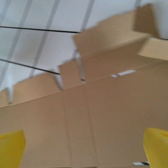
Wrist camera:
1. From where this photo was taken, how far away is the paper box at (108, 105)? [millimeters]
around 247 mm
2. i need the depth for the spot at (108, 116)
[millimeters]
around 243 mm
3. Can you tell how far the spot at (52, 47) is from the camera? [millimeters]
around 325 mm
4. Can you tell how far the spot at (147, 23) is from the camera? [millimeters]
around 251 mm
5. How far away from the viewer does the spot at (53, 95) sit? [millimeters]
around 295 mm
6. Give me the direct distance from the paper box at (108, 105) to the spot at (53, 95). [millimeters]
around 121 mm
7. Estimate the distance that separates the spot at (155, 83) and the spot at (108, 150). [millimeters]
around 135 mm
